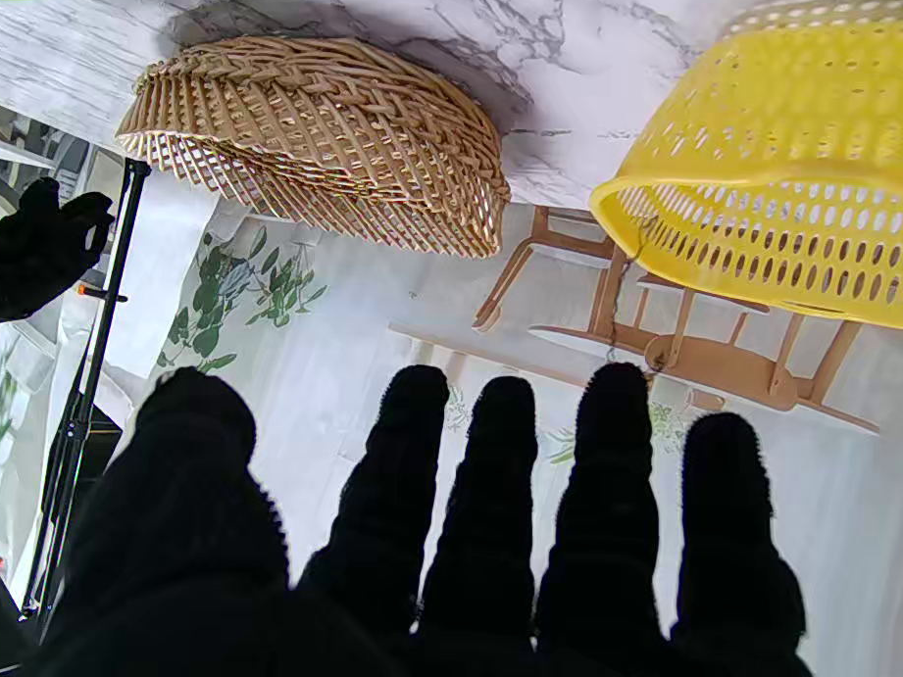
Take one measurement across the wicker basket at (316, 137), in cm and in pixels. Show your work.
Physical size: about 24.3 cm
Edges: (136, 83), (504, 176)
Apparent size = sqrt((504 - 136)^2 + (176 - 83)^2) = 380 px
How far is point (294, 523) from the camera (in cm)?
85.1
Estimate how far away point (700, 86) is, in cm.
18.4
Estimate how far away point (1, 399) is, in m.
1.617
